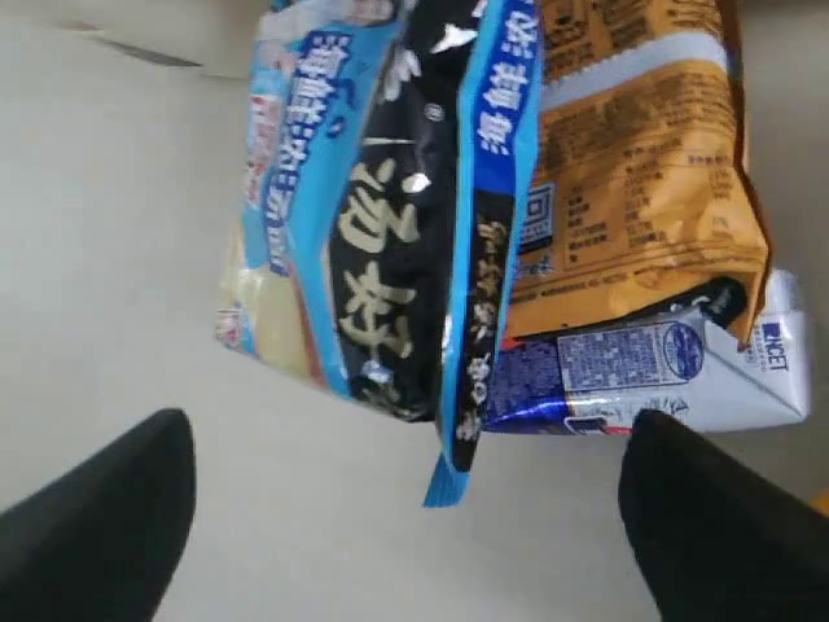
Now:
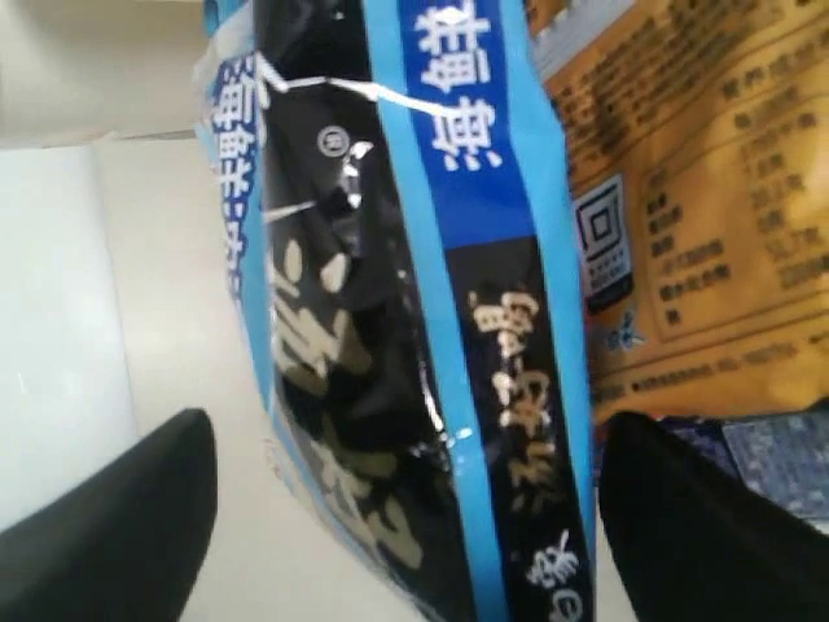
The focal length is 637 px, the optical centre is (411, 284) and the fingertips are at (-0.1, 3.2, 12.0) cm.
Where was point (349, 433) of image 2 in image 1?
[388, 275]
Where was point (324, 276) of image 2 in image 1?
[404, 183]
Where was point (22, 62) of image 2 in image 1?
out of view
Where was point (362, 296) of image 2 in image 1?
[426, 199]
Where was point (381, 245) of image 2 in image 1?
[444, 175]
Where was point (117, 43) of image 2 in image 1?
out of view
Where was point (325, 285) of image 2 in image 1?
[404, 188]
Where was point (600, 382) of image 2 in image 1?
[520, 292]
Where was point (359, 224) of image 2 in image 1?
[435, 160]
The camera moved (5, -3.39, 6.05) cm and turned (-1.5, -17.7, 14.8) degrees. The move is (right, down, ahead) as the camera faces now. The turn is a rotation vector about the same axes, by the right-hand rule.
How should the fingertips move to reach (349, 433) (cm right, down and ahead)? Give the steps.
Match in image 1: (388, 275)
Lens distortion: small
Without the rotation = (388, 275) rotated by (1.5, 17.7, -14.8) degrees = (583, 238)
Disparity in x = 583 - 349 = 234 px
Pixels from centre = 583 - 411 = 172 px
Depth = (focal length * move right - pixels from centre * move ahead) / disparity = (637 * 5 - 172 * 6.05) / 234 = (3185 - 1040.6) / 234 = 2144.4 / 234 = 9.2 cm
Right of the camera = (x - centre x) * depth / focal length = (349 - 411) * 9.2 / 637 = -0.9 cm
Down from the camera = (y - centre y) * depth / focal length = (433 - 284) * 9.2 / 637 = 2.2 cm
From the fingertips = (right, down, depth) - fingertips = (-0.9, 2.2, 9.2) - (-0.1, 3.2, 12.0) = (-0.8, -1.0, -2.8) cm
Is that point where the fingertips would close? no
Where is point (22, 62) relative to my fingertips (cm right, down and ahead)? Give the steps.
Match in image 1: out of view, so can't triangulate
Depth by eye: about 24.1 cm
Right of the camera: about -14.5 cm
Down from the camera: about -8.3 cm
From the fingertips = (right, down, depth) - fingertips = (-14.5, -8.3, 24.1) - (-0.1, 3.2, 12.0) = (-14.4, -11.5, 12.1) cm
Is that point where the fingertips would close? no
